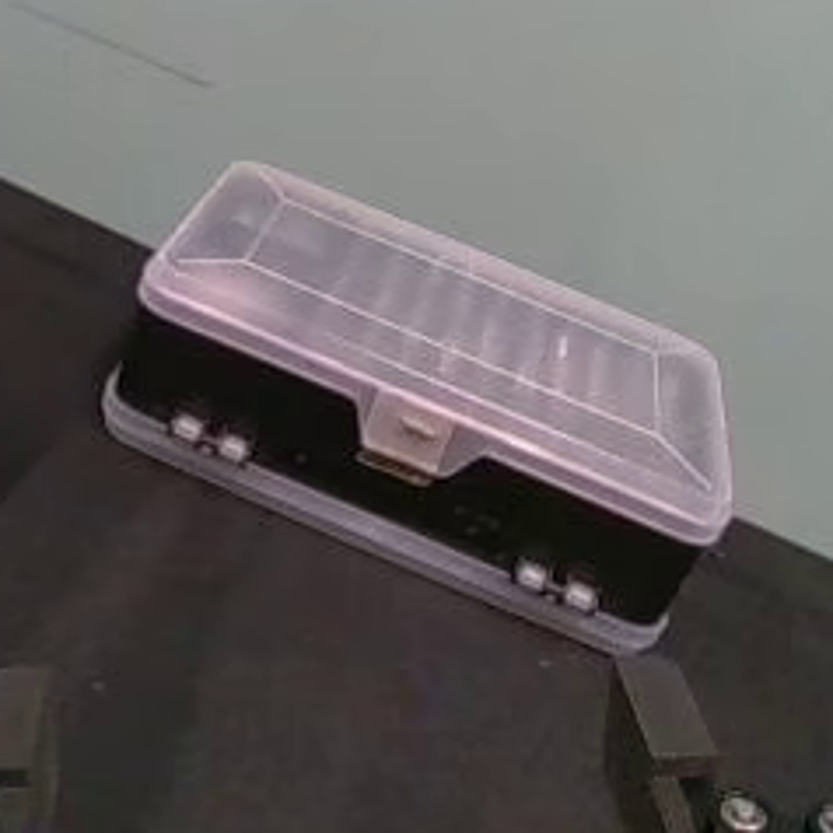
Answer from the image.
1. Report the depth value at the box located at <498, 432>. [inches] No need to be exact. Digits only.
13
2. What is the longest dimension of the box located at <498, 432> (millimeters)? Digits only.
152
